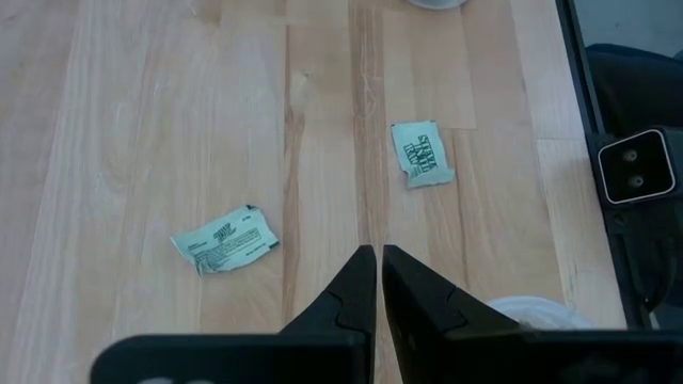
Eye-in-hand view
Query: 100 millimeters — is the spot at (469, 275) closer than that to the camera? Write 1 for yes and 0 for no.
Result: 0
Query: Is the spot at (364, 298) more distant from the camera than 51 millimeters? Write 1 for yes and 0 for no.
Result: 1
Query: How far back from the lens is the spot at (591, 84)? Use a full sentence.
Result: Looking through the camera, the spot at (591, 84) is about 281 millimeters away.
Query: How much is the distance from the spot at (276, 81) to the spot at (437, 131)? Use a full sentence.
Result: Taking depth into account, the spot at (276, 81) and the spot at (437, 131) are 117 millimeters apart.
